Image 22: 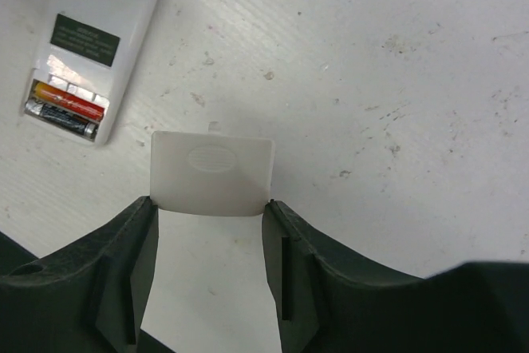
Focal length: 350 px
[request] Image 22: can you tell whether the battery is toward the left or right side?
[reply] left
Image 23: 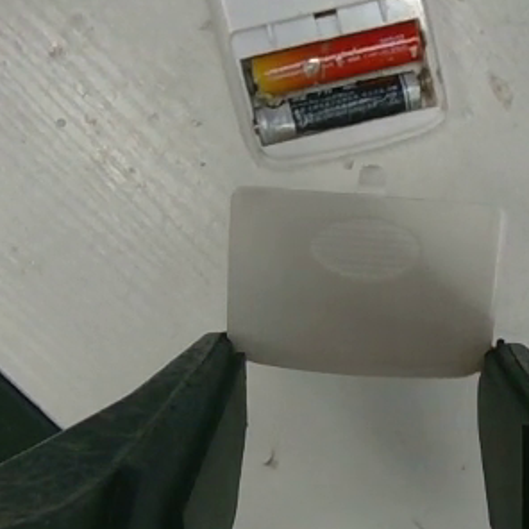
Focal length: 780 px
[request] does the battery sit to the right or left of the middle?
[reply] right
